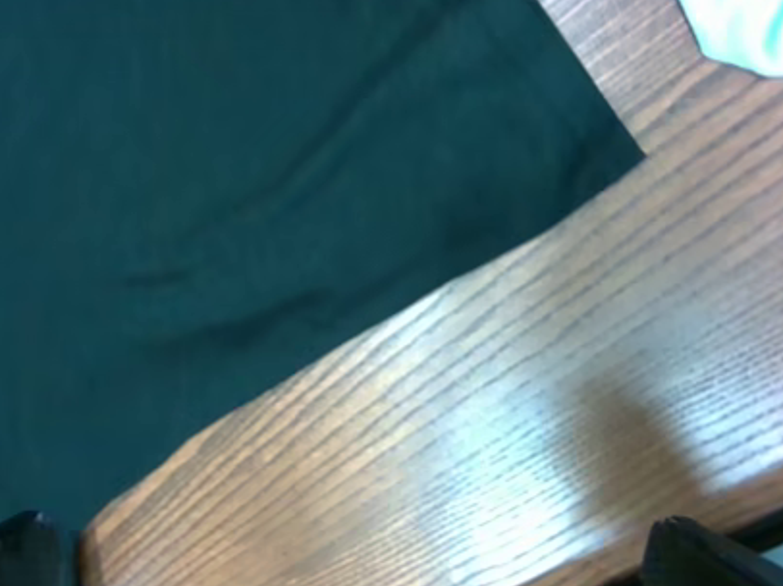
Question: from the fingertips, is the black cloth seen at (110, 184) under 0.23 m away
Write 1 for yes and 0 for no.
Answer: 0

